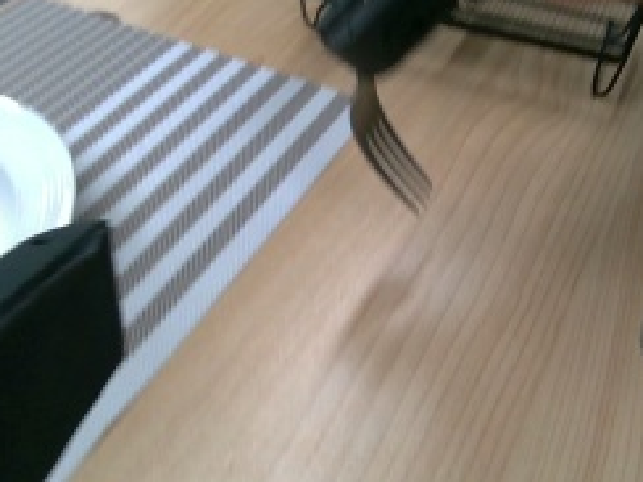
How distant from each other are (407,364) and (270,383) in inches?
2.21

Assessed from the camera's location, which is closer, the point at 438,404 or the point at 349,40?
the point at 349,40

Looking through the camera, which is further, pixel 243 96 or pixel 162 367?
pixel 243 96

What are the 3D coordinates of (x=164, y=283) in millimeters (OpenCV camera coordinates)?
(-71, 19, 265)

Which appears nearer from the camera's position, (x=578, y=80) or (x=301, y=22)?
(x=578, y=80)

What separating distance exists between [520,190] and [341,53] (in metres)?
0.144

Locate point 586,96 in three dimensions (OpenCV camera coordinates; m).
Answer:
(0.156, -0.085, 0.330)

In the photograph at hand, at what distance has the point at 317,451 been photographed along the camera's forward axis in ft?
0.695

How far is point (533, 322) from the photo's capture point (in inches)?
9.48

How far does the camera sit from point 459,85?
0.344 metres

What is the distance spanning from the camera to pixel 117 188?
30.7 centimetres

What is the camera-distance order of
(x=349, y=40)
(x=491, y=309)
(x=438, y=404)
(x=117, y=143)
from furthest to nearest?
(x=117, y=143), (x=491, y=309), (x=438, y=404), (x=349, y=40)

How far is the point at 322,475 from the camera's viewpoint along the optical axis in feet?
0.676

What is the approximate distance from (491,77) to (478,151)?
6.7cm

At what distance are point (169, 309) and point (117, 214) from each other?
0.069 meters

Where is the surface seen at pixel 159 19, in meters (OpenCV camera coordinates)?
(-0.114, -0.157, 0.413)

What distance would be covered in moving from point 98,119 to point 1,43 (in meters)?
0.126

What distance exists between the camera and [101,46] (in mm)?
396

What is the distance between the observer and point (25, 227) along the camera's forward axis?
9.91 inches

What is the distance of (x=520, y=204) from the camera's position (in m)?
0.283

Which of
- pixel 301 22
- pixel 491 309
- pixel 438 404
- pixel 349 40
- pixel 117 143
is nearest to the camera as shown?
pixel 349 40

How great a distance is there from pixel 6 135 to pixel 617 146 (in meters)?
0.317

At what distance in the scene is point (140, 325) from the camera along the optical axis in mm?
252
